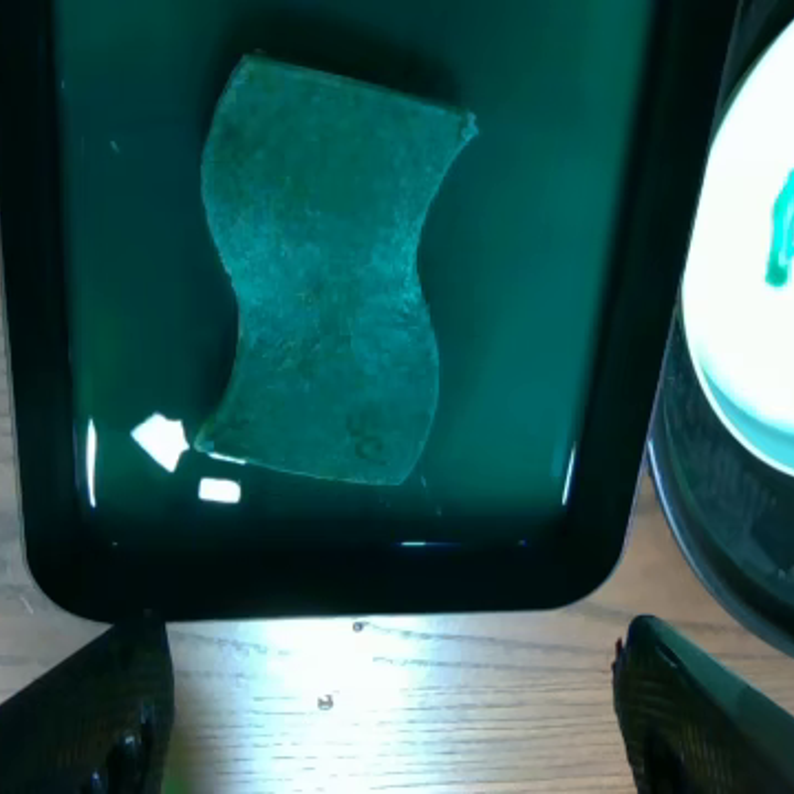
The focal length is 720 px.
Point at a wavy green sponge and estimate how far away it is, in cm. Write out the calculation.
Location: (327, 298)
Opposite edges: (291, 472), (348, 77)
Span in the image = √((348 − 291)² + (472 − 77)²) = 399 px
Real span ≈ 11.2 cm
Distance from the camera = focal length × real span ÷ span in the image = 720 × 11.2 ÷ 399 = 20.2 cm
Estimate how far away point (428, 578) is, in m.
0.25
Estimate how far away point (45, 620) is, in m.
0.25
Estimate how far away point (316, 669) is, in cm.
28.2
